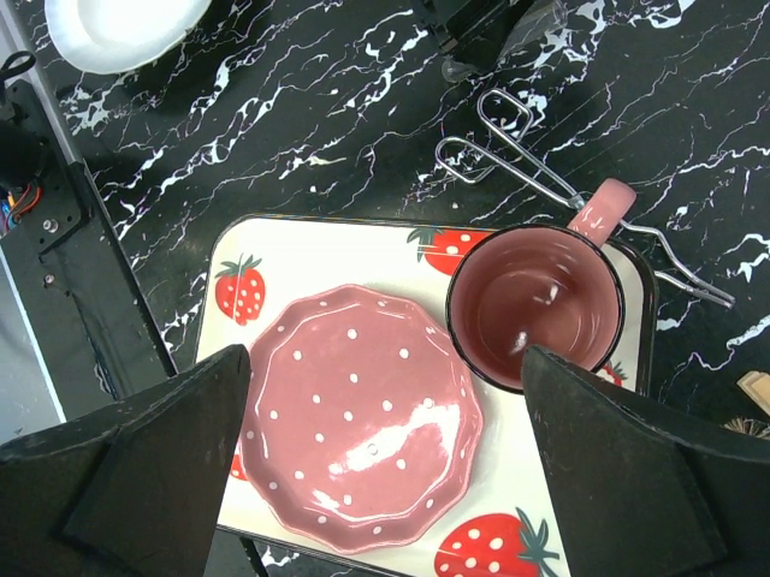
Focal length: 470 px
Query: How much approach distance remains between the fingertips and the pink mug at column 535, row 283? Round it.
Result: Approx. 15 centimeters
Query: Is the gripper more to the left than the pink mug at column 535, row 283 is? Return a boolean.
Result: True
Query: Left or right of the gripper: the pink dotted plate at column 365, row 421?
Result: Left
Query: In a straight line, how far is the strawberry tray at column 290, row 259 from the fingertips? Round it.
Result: Approx. 27 centimeters
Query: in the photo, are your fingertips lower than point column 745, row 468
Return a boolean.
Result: False
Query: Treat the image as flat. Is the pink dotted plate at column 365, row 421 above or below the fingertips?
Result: Below
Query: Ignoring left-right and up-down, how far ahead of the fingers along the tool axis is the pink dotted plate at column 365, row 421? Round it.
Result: Approx. 8 centimeters
